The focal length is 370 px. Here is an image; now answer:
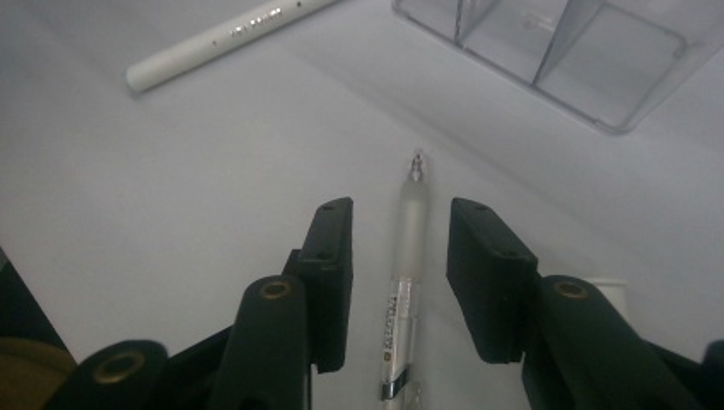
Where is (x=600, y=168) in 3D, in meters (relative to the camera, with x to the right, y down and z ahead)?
(0.097, -0.015, 0.150)

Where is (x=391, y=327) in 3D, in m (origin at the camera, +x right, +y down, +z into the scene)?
(0.011, 0.046, 0.140)

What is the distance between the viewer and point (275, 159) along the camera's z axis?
0.569ft

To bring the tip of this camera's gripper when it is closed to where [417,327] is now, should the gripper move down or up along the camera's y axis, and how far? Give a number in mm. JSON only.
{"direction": "down", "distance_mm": 40}

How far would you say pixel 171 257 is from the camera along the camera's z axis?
0.544 ft

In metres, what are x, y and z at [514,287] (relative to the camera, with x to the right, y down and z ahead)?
(0.029, 0.016, 0.070)

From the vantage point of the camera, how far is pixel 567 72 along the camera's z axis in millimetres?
164

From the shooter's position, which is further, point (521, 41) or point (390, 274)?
point (521, 41)

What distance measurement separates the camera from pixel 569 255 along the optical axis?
14.2 centimetres

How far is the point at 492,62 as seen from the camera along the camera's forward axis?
0.17 m

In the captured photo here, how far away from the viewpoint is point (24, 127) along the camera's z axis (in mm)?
202

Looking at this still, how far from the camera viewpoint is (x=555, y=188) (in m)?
0.15

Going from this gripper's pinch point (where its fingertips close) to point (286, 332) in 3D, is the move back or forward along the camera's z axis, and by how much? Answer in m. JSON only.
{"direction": "back", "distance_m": 0.054}

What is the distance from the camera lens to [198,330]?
154 millimetres

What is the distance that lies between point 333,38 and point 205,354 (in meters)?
0.17

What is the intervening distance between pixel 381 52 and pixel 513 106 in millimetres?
68

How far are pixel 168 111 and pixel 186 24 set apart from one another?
56mm

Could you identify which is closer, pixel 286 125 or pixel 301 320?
pixel 301 320

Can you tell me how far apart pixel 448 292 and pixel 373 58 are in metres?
0.12

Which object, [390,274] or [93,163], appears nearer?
[390,274]

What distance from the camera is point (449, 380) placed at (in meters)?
0.14

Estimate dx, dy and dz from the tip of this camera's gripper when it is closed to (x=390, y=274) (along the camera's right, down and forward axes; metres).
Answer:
(0.003, 0.021, 0.038)

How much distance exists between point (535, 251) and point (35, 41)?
0.30 meters

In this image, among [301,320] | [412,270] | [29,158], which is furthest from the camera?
[29,158]

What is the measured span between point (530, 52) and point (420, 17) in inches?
2.19

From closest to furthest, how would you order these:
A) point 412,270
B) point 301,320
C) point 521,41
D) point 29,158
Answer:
point 301,320
point 412,270
point 521,41
point 29,158

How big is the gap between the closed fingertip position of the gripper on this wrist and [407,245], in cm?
4.0
